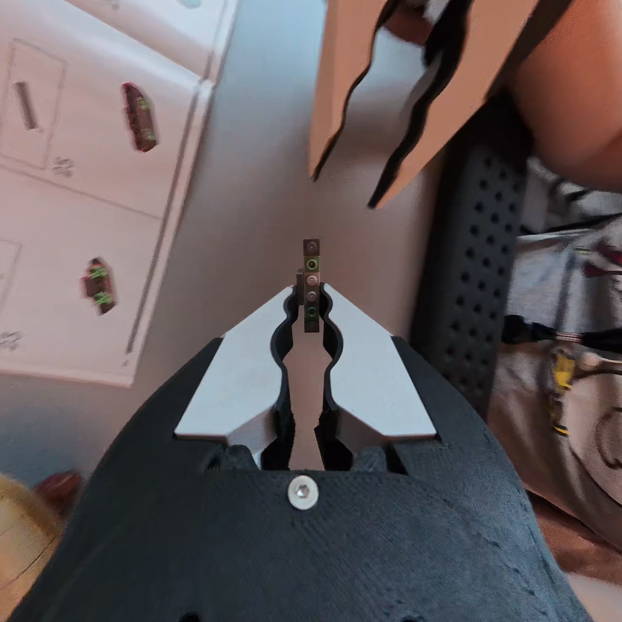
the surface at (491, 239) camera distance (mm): 240
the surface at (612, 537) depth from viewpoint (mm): 236
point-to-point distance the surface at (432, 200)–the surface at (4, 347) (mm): 311
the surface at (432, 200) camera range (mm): 239
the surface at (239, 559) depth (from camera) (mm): 42
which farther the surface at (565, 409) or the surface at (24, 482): surface at (565, 409)
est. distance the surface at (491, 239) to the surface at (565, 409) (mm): 171
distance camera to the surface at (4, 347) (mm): 132
